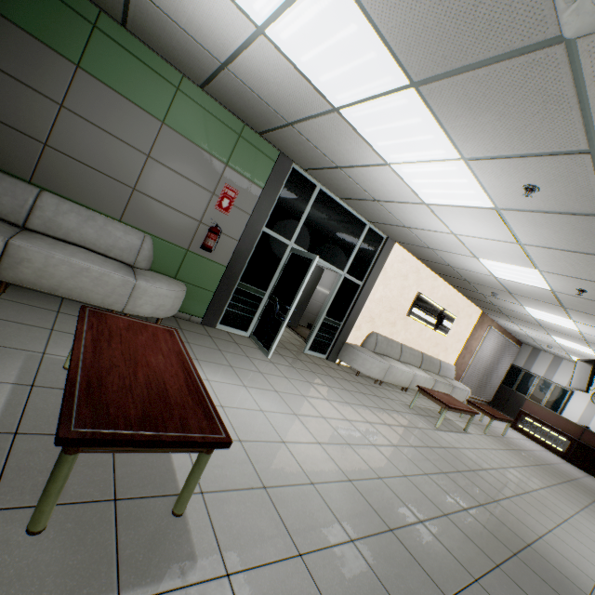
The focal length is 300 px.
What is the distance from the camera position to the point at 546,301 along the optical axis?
616 centimetres

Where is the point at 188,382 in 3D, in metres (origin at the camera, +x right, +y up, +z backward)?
(-0.75, -0.58, -2.03)

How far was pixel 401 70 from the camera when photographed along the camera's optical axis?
2322 millimetres

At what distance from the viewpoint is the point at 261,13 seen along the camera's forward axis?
2408mm

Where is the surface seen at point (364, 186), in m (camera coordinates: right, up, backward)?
(1.09, 1.79, -4.80)

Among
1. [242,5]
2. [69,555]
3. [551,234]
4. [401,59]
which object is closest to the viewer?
[69,555]

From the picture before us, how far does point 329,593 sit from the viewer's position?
65.1 inches

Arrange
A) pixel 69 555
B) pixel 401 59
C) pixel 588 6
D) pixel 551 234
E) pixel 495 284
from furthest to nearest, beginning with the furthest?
1. pixel 495 284
2. pixel 551 234
3. pixel 401 59
4. pixel 588 6
5. pixel 69 555

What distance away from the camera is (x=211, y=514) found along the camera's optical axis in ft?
5.85

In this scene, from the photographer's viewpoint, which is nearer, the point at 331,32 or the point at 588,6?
the point at 588,6

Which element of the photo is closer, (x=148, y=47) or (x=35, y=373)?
(x=35, y=373)

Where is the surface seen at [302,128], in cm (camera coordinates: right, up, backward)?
(7, 223, -393)

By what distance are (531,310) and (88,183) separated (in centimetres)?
937

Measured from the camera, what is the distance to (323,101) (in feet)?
10.3

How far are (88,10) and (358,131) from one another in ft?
11.2

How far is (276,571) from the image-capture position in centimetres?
164

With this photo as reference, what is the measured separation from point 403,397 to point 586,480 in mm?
5684

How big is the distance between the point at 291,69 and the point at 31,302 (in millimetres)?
3633

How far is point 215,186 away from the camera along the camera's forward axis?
4.73 meters

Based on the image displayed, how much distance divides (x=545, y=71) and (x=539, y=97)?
21cm

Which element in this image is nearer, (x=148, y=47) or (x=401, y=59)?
(x=401, y=59)

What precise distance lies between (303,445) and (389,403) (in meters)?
3.59

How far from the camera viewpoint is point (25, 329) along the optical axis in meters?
2.70
